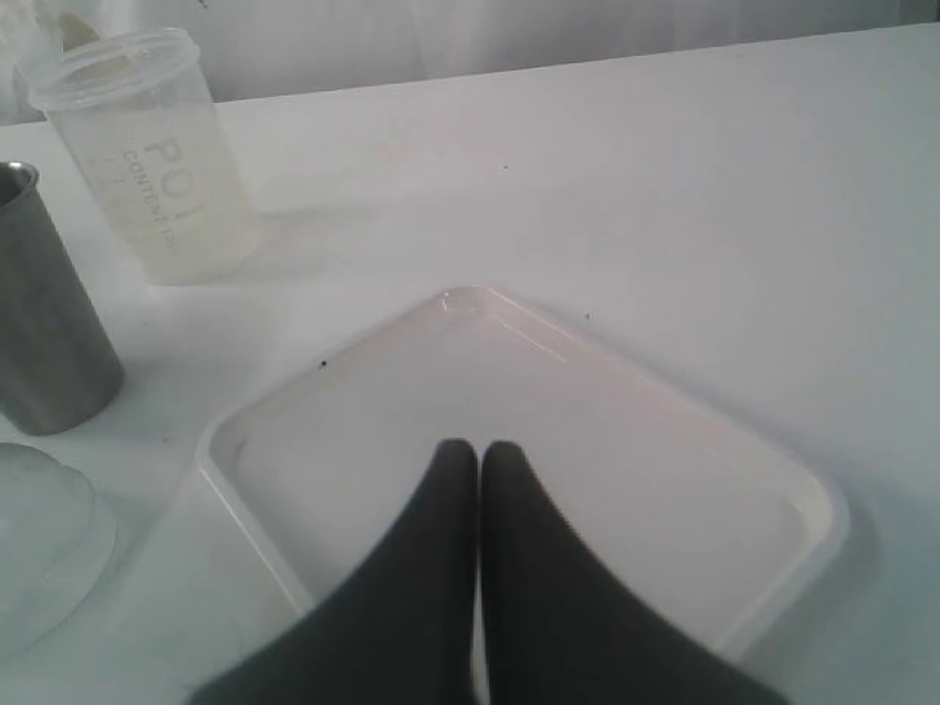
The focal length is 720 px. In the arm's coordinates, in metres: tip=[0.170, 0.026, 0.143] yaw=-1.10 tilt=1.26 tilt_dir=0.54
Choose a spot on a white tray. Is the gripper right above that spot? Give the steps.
White tray: pixel (815, 507)
Spot straight below the gripper: below the image
Offset right in the image ≈ 0.105 m
Offset up in the image ≈ 0.100 m
Image right, in the arm's axes = (cos(yaw), sin(yaw)) = (cos(-1.10), sin(-1.10)) = (0.454, -0.891)
Image up, in the arm's axes = (-sin(yaw), cos(yaw)) = (0.891, 0.454)
Move = offset right * image right + offset up * image up = 0.105 * (0.454, -0.891) + 0.100 * (0.891, 0.454) = (0.137, -0.048) m
Goal = tip + move = (0.170, 0.026) + (0.137, -0.048) = (0.307, -0.022) m
Length of the move = sqrt(0.137^2 + (-0.048)^2) = 0.145 m
Lined up (within 0.02 m)? 0.145 >= 0.02, so no
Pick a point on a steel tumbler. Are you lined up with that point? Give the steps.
Steel tumbler: pixel (44, 325)
Spot straight below the gripper: below the image
Offset right in the image ≈ -0.225 m
Offset up in the image ≈ 0.206 m
Image right, in the arm's axes = (cos(yaw), sin(yaw)) = (cos(-1.10), sin(-1.10)) = (0.454, -0.891)
Image up, in the arm's axes = (-sin(yaw), cos(yaw)) = (0.891, 0.454)
Move = offset right * image right + offset up * image up = -0.225 * (0.454, -0.891) + 0.206 * (0.891, 0.454) = (0.081, 0.294) m
Goal = tip + move = (0.170, 0.026) + (0.081, 0.294) = (0.251, 0.320) m
Length of the move = sqrt(0.081^2 + 0.294^2) = 0.305 m
Lined up (within 0.02 m)? 0.305 >= 0.02, so no
